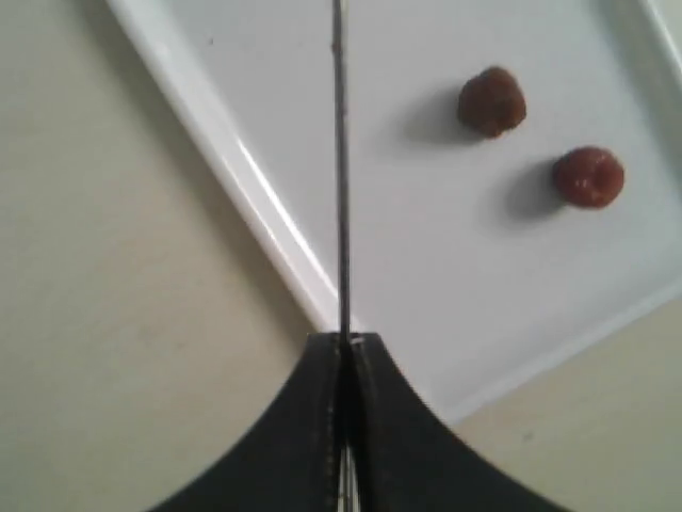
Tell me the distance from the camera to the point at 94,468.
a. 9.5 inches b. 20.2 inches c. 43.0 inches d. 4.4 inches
a
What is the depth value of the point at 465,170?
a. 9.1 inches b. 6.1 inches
a
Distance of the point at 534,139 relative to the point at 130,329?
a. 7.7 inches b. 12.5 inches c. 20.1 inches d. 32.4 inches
a
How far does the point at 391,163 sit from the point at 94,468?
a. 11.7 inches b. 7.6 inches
b
